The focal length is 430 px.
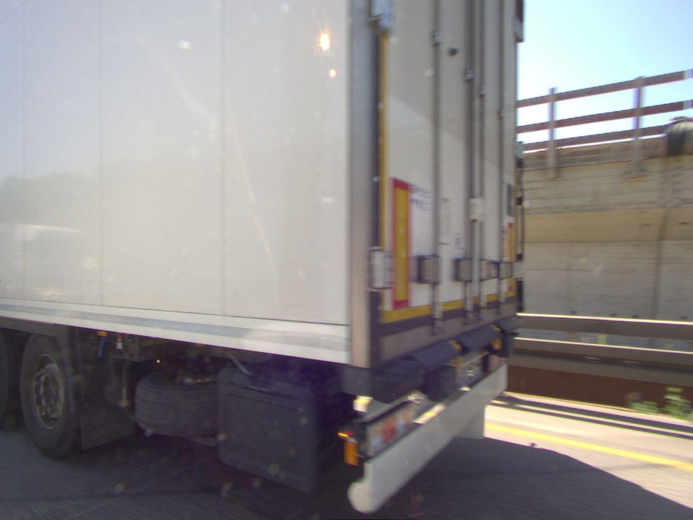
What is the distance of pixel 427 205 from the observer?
1.55 metres

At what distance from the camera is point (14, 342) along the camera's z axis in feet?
12.8

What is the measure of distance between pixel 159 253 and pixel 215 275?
1.59ft

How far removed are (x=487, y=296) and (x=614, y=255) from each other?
803 cm

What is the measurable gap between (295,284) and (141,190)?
4.31ft

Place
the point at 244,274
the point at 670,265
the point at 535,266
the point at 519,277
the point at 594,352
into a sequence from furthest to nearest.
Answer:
1. the point at 594,352
2. the point at 670,265
3. the point at 535,266
4. the point at 519,277
5. the point at 244,274

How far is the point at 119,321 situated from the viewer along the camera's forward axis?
2.63 m

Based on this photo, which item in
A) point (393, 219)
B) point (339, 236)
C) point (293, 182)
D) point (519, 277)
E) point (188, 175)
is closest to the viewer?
point (393, 219)

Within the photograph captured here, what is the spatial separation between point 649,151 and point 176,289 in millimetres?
8330

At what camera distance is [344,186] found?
169cm

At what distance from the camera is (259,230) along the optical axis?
2.08 meters

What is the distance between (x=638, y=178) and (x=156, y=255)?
26.4 ft

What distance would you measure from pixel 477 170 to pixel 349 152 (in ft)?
2.49

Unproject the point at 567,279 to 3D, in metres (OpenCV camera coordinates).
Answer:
(4.83, 0.41, 9.05)

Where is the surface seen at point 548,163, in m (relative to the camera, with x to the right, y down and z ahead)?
(1.78, -0.82, 3.68)

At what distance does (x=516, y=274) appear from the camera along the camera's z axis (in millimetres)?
2684

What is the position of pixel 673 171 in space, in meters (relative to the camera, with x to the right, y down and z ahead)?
(5.70, -1.47, 7.17)

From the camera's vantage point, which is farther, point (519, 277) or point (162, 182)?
point (519, 277)

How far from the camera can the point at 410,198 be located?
1.44 m

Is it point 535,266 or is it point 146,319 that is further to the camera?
point 535,266

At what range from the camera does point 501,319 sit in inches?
95.8

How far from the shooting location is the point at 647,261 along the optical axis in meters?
8.24

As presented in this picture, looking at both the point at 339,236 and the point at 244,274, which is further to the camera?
the point at 244,274
